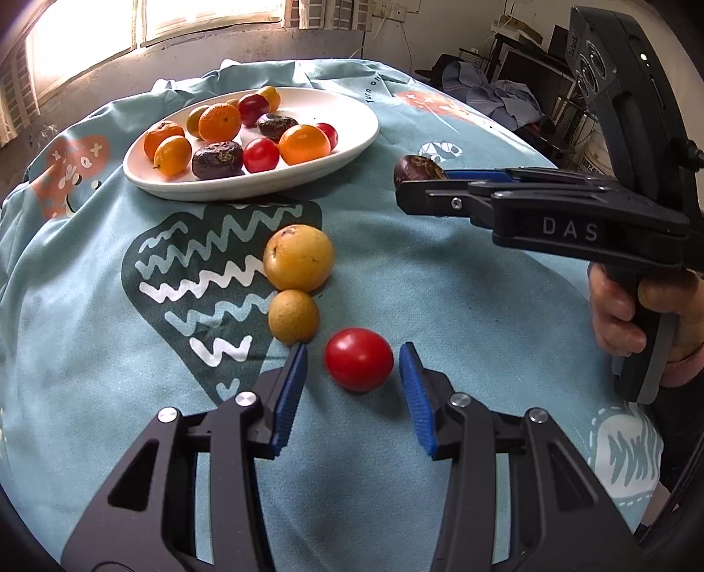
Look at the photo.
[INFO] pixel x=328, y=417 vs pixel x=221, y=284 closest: pixel x=328, y=417
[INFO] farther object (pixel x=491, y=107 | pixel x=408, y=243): pixel x=491, y=107
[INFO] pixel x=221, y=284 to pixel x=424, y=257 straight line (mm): 128
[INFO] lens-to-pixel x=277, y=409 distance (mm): 72
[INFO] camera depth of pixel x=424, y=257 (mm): 171
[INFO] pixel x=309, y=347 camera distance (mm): 131
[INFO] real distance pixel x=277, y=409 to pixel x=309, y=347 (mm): 59
